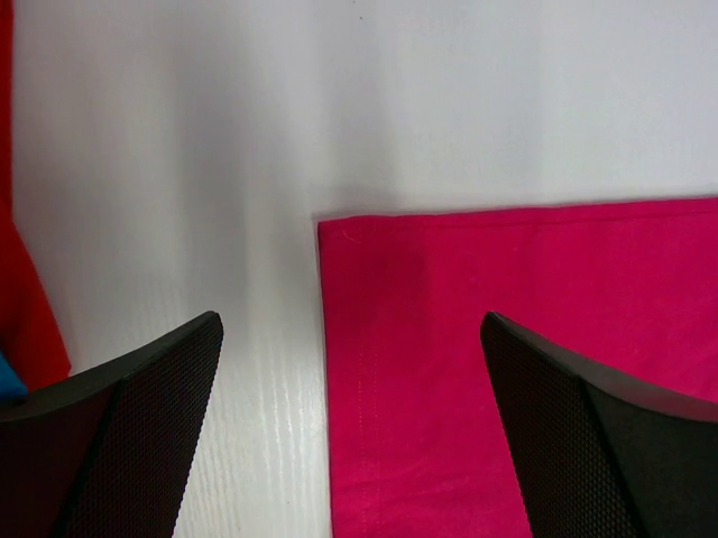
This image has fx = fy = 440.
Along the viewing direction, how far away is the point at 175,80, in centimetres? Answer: 16.6 cm
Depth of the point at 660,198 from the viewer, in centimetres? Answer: 21.5 cm
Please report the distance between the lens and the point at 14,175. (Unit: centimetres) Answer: 16.0 cm
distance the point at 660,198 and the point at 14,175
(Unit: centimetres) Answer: 28.1 cm
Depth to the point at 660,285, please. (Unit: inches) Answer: 8.6 in
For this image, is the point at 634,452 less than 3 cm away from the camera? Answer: No
